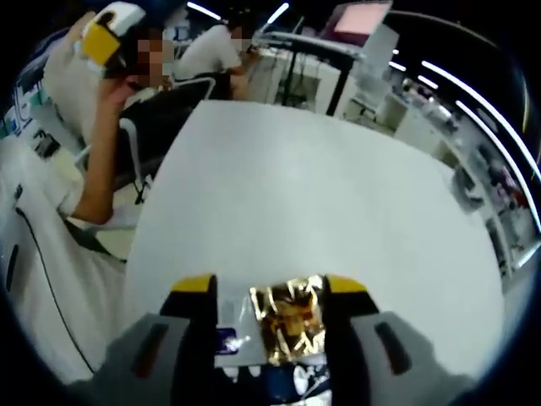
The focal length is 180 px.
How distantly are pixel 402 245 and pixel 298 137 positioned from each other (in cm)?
22.8

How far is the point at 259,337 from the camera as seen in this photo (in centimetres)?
9.8

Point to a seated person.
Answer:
[211, 51]

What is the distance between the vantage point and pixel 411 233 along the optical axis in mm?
196

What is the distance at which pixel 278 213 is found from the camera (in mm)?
173

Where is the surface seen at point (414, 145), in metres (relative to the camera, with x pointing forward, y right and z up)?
(1.809, 2.076, 0.803)

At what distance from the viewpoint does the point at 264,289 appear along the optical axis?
12.3 cm

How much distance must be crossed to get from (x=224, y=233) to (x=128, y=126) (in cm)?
42.0

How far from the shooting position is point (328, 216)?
0.18 metres

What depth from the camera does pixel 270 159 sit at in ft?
0.73

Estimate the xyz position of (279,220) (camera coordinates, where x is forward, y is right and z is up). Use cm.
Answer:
(16.8, 0.9, -1.8)

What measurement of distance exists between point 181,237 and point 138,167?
0.46 m

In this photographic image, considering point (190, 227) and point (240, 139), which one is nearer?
point (190, 227)

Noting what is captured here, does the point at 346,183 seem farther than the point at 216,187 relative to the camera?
Yes

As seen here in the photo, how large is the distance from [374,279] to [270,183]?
0.507 feet

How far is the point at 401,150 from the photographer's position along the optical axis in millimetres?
380

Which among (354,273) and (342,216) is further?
(342,216)

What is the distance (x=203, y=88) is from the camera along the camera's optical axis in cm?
102.0

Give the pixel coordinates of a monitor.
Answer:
(362, 19)
